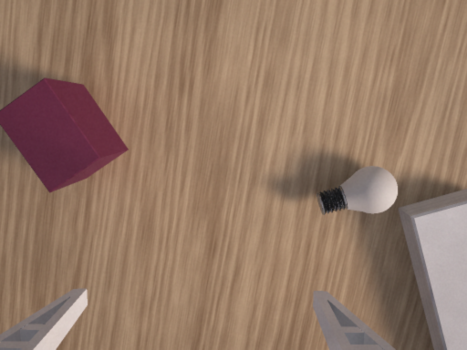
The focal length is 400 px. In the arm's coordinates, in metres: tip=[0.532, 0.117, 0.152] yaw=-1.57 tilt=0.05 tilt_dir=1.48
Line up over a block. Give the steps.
Block: at (61, 132)
Going straight down, the gripper lands at: (220, 225)
Error right in the image: about -0.064 m
Error up in the image: about 0.050 m
Image right, in the arm's axes = (cos(yaw), sin(yaw)) = (cos(-1.57), sin(-1.57)) = (0.001, -1.000)
Image up, in the arm's axes = (-sin(yaw), cos(yaw)) = (1.000, 0.001)
Move = error right * image right + error up * image up = -0.064 * (0.001, -1.000) + 0.050 * (1.000, 0.001) = (0.050, 0.064) m
Goal = tip + move = (0.532, 0.117) + (0.050, 0.064) = (0.582, 0.181) m
Distance to move = sqrt(0.050^2 + 0.064^2) = 0.081 m
Already lined up (within 0.02 m)? 0.081 >= 0.02, so no
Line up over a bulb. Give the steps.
Bulb: at (361, 192)
Going straight down, the gripper lands at: (220, 225)
Error right in the image: about 0.067 m
Error up in the image: about 0.023 m
Image right, in the arm's axes = (cos(yaw), sin(yaw)) = (cos(-1.57), sin(-1.57)) = (0.001, -1.000)
Image up, in the arm's axes = (-sin(yaw), cos(yaw)) = (1.000, 0.001)
Move = error right * image right + error up * image up = 0.067 * (0.001, -1.000) + 0.023 * (1.000, 0.001) = (0.023, -0.067) m
Goal = tip + move = (0.532, 0.117) + (0.023, -0.067) = (0.555, 0.050) m
Distance to move = sqrt(0.023^2 + (-0.067)^2) = 0.071 m
Already lined up (within 0.02 m)? 0.071 >= 0.02, so no
